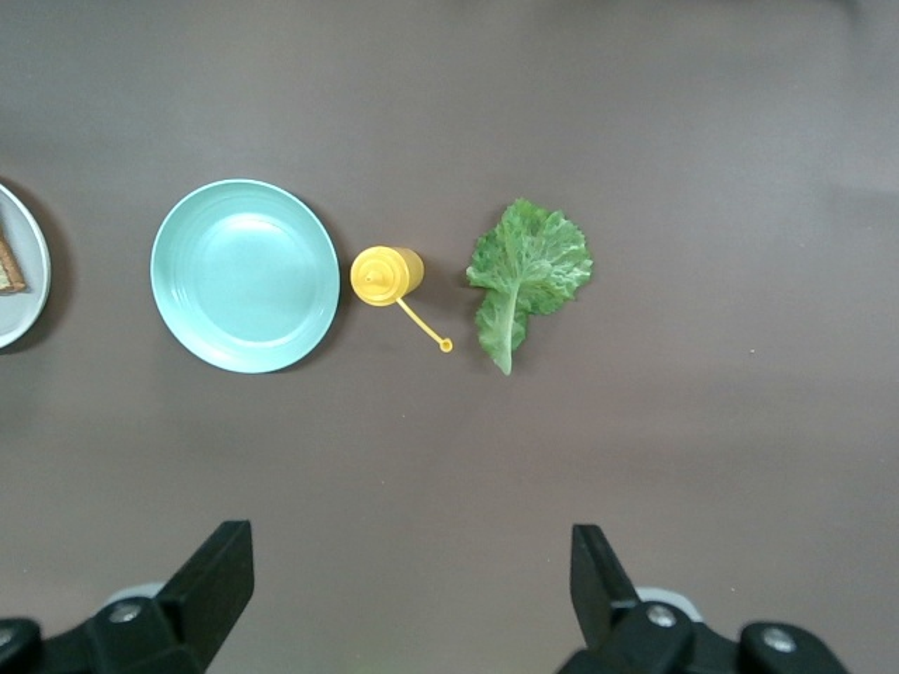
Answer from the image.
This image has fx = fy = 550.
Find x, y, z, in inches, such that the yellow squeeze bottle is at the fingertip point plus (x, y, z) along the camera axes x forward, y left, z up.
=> (10.4, 1.7, 4.4)
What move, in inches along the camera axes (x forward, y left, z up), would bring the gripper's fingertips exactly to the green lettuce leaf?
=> (15.1, -3.5, 5.5)
